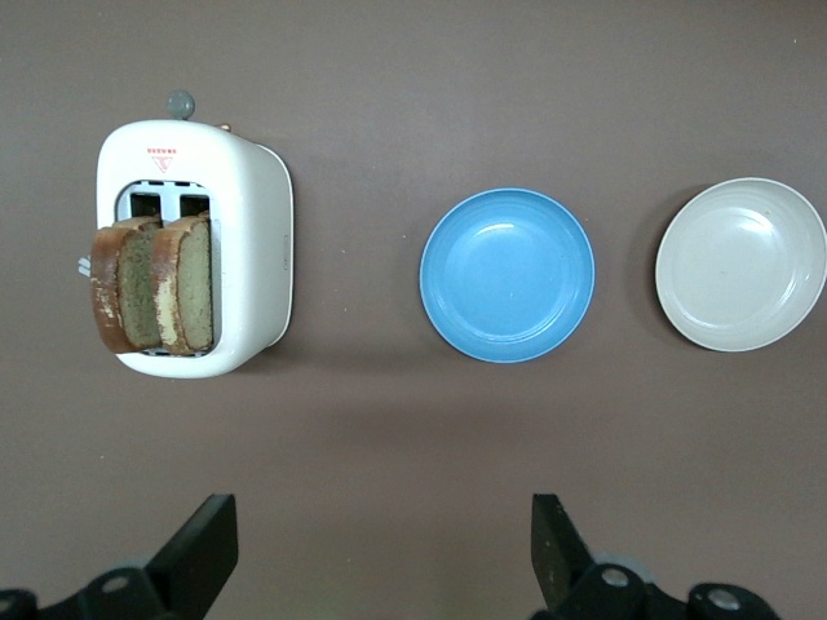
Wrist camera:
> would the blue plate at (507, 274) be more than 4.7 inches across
yes
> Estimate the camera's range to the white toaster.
17.5 inches
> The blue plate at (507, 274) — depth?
23.0 inches
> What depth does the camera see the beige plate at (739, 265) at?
22.9 inches
